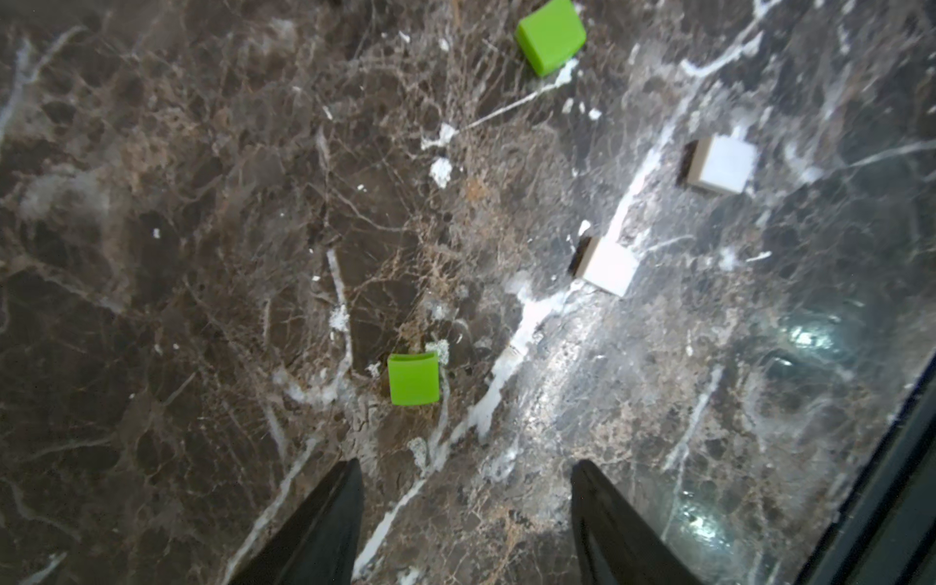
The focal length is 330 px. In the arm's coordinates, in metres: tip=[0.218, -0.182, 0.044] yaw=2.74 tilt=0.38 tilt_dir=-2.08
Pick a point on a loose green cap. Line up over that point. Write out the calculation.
Loose green cap: at (412, 379)
Spot straight below the gripper: (460, 419)
Error right in the image ~ -0.018 m
Error up in the image ~ 0.019 m
Image right, in the arm's axes = (cos(yaw), sin(yaw)) = (cos(2.74), sin(2.74)) = (-0.920, 0.391)
Image up, in the arm's axes = (-sin(yaw), cos(yaw)) = (-0.391, -0.920)
Move = error right * image right + error up * image up = -0.018 * (-0.920, 0.391) + 0.019 * (-0.391, -0.920) = (0.009, -0.025) m
New position = tip + move = (0.218, -0.182) + (0.009, -0.025) = (0.227, -0.207) m
Length of the move = sqrt(0.009**2 + (-0.025)**2) = 0.027 m
Lined up before moving (within 0.02 m)? 0.027 >= 0.02, so no
